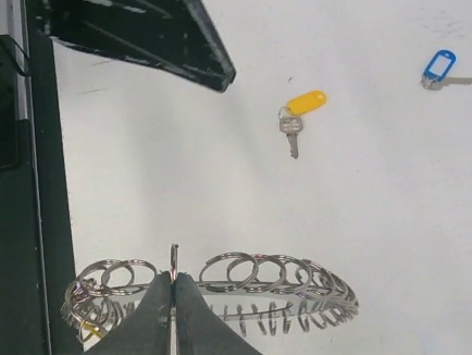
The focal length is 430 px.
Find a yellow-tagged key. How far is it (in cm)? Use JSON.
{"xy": [312, 99], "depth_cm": 47.2}
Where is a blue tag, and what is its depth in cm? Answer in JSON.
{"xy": [443, 60], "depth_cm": 47.4}
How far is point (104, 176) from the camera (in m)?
0.463
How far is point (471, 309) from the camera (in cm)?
38.1
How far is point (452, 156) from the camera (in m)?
0.436
